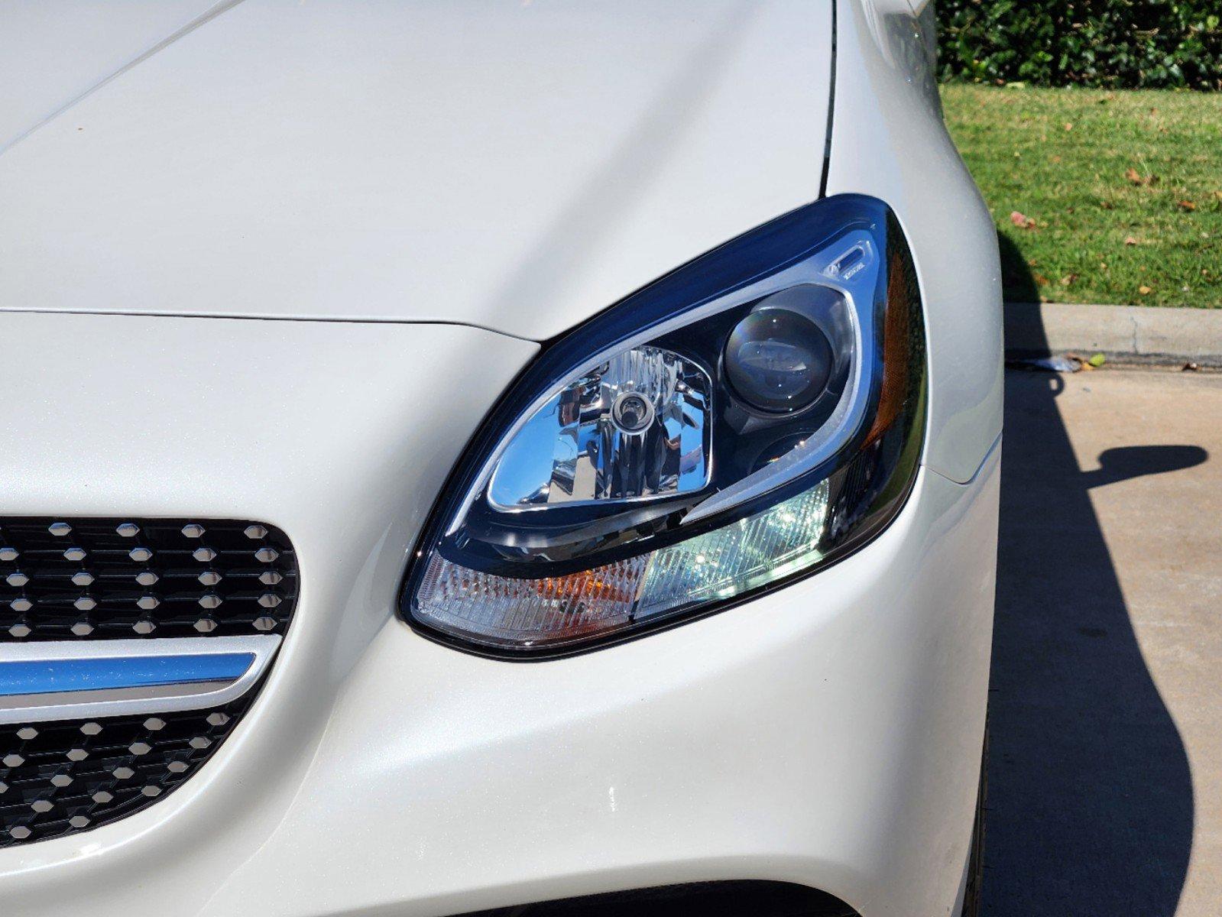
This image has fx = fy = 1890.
Q: What depth would a depth sensor at the camera report for the headlight bezel in centimetres? Reply in plain English.
A: The depth at the headlight bezel is 122.2 centimeters.
Q: distance from camera to the spot at [916, 625] in centimetres? Reply in plain English.
A: The image puts the spot at [916, 625] at a depth of 117.1 centimeters.
Q: Kindly provide the distance between the projector lens at pixel [777, 361] and the headlight bezel at pixel [671, 315]. Answer in centimetres. Reply in plain English.
A: The straight-line distance between the projector lens at pixel [777, 361] and the headlight bezel at pixel [671, 315] is 7.5 centimeters.
Q: distance camera the headlight assembly
Answer in centimetres. Reply in plain English.
A: From the lens, the headlight assembly is about 119.7 centimeters away.
Q: how far between the spot at [775, 439] and the headlight assembly at pixel [688, 444]
Answer in centimetres. Reply in plain English.
A: The distance separating the spot at [775, 439] and the headlight assembly at pixel [688, 444] is roughly 5.5 centimeters.
